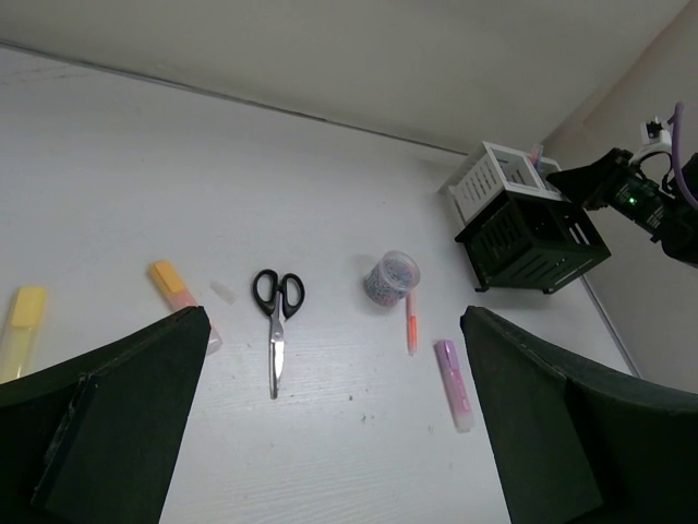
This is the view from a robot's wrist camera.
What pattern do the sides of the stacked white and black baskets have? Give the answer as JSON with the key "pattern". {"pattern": "rows of cut-out slots"}
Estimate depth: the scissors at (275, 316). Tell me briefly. Somewhere near 501 mm.
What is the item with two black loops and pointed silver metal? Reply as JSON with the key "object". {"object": "scissors"}
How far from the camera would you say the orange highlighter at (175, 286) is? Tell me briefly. Approximately 457 mm.
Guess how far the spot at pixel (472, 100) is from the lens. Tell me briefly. Maybe 825 mm.
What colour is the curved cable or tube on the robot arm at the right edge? The curved cable or tube on the robot arm is purple.
